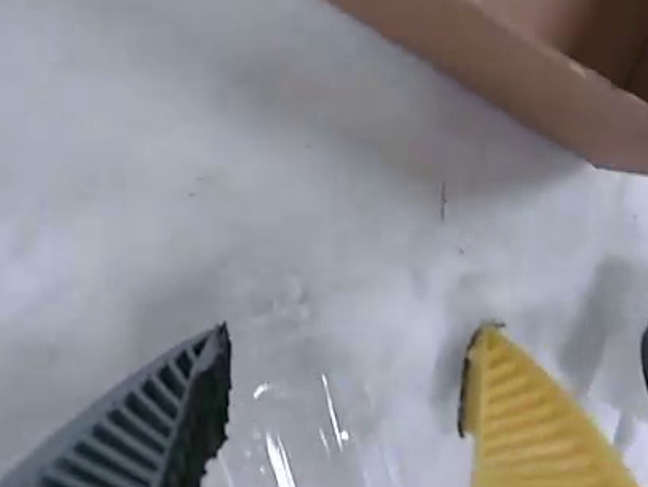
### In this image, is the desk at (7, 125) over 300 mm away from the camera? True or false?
False

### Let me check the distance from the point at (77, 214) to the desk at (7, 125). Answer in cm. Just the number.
2.4

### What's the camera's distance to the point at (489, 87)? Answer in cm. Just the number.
16.5

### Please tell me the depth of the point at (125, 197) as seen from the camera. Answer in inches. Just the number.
6.2

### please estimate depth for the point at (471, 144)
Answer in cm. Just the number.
18.3

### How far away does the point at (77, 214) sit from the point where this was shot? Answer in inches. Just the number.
6.1

